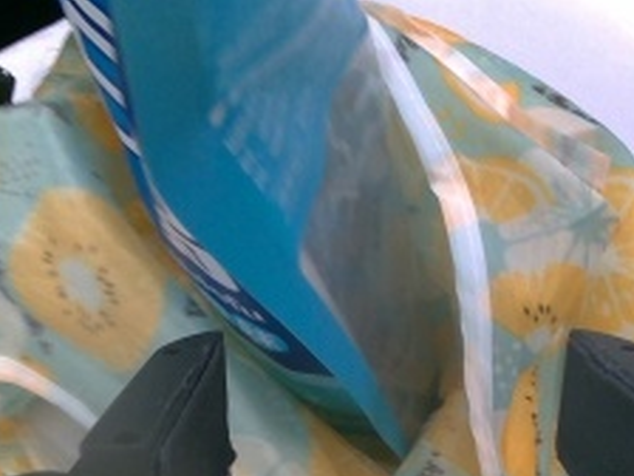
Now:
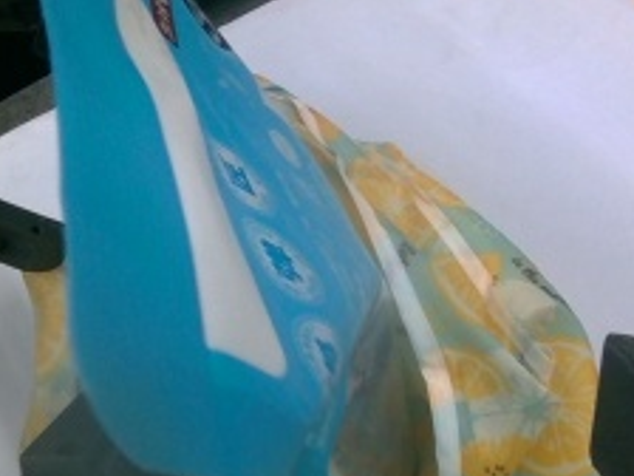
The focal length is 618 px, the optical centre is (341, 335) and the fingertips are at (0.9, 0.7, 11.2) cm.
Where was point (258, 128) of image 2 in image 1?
out of view
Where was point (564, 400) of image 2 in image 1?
[620, 238]
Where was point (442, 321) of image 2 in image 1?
[456, 124]
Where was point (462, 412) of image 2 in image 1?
[489, 235]
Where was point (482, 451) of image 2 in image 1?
[519, 286]
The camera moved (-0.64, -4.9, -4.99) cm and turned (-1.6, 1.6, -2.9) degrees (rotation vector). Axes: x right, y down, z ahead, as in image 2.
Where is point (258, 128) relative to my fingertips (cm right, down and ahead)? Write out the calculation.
Match in image 1: out of view, so can't triangulate
Depth by eye ≈ 15.0 cm
Right of the camera = (x - centre x) × depth / focal length = (258 - 341) × 15.0 / 618 = -2.0 cm
Down from the camera = (y - centre y) × depth / focal length = (128 - 335) × 15.0 / 618 = -5.0 cm
From the fingertips = (right, down, depth) - fingertips = (-2.0, -5.0, 15.0) - (0.9, 0.7, 11.2) = (-2.9, -5.7, 3.8) cm
Would the fingertips close on that exact spot? no
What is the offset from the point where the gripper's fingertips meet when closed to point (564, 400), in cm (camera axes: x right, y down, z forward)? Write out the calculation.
Match in image 1: (620, 238)
Lens distortion: small
With the camera's turn undone = (620, 238) rotated by (1.6, -1.6, 2.9) degrees = (606, 235)
Shift in y = 235 - 400 = -165 px
Pixels from centre = 235 - 335 = -100 px
Depth = (focal length × move down - pixels from centre × move ahead) / shift = (618 × (-4.9) - (-100) × (-4.99)) / (-165) = (-3028.2 - 499) / (-165) = -3527.2 / (-165) = 21.4 cm
Right of the camera = (x - centre x) × depth / focal length = (564 - 341) × 21.4 / 618 = 7.7 cm
Down from the camera = (y - centre y) × depth / focal length = (400 - 335) × 21.4 / 618 = 2.3 cm
From the fingertips = (right, down, depth) - fingertips = (7.7, 2.3, 21.4) - (0.9, 0.7, 11.2) = (6.8, 1.6, 10.2) cm
Would the fingertips close on that exact spot? no
